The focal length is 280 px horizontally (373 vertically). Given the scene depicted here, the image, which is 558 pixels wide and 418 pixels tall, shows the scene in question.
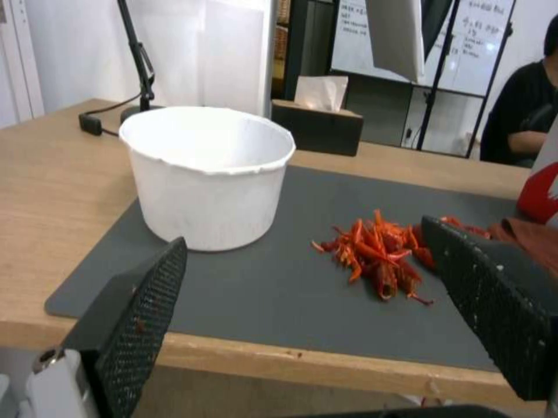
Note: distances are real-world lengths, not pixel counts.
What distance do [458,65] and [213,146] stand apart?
116.05 inches

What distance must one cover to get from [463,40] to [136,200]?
308.3 centimetres

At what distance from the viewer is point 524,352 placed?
0.068m

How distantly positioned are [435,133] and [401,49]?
2397 millimetres

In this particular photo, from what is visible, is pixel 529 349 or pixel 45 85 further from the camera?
pixel 45 85

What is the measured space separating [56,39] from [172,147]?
2.037 feet

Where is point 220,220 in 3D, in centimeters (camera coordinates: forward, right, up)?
(31.8, -6.7, -0.8)

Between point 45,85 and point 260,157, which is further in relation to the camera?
point 45,85

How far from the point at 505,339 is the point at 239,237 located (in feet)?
0.937

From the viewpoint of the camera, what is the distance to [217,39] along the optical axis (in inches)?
30.47

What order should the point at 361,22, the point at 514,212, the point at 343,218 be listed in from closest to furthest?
the point at 343,218
the point at 514,212
the point at 361,22

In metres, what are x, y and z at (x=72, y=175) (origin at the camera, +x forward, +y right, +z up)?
(0.407, -0.303, 0.039)

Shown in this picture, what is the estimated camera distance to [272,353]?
25.4cm

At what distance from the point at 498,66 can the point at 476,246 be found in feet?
11.111

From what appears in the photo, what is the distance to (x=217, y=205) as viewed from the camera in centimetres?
30.8

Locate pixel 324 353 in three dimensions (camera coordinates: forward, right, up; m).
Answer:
(0.262, 0.041, -0.099)

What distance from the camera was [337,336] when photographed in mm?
276

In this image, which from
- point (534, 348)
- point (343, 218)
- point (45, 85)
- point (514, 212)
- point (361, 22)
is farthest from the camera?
point (361, 22)

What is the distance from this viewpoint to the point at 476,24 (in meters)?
2.499

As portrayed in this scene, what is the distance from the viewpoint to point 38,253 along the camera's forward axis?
283 millimetres

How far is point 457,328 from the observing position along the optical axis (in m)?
0.317

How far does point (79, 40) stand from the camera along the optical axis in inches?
30.41

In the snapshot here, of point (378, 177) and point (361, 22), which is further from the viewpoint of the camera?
point (361, 22)
